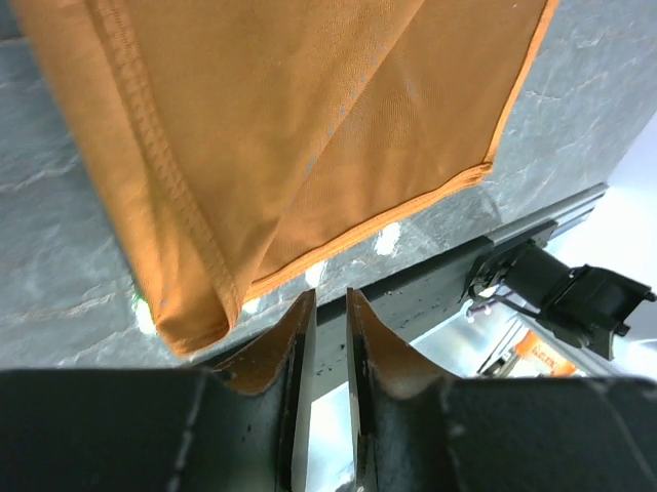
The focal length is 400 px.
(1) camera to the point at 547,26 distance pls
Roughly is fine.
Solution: 237 millimeters
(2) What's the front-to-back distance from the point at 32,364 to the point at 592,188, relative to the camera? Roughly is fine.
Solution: 461 millimeters
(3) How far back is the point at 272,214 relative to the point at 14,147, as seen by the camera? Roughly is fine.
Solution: 75 millimeters
